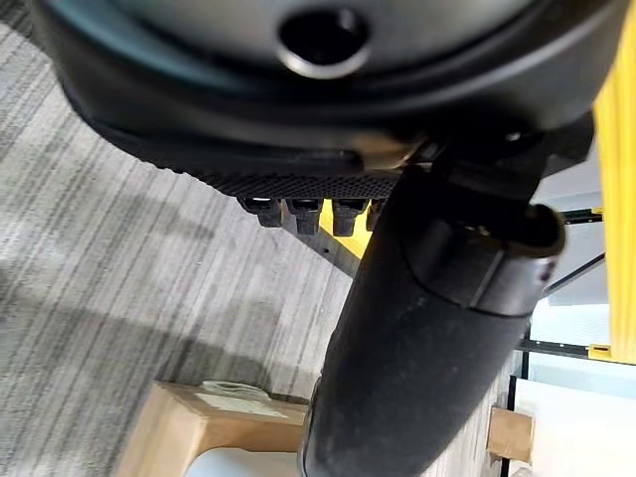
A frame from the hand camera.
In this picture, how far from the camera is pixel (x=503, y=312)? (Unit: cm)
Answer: 5.5 cm
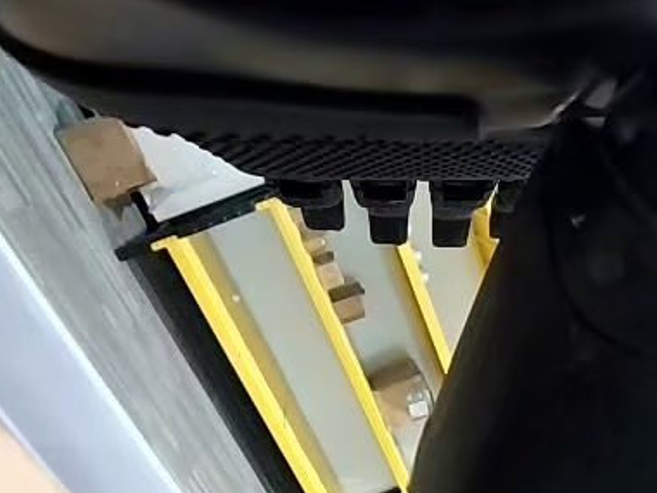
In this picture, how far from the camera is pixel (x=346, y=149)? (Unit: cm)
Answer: 8.5 cm
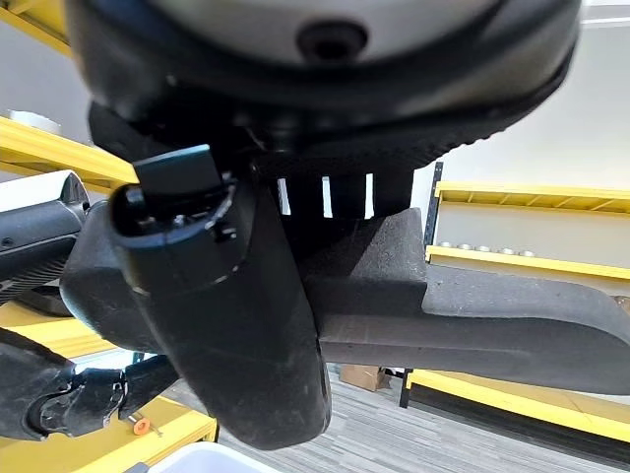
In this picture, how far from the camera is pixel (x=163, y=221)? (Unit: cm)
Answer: 6.0 cm
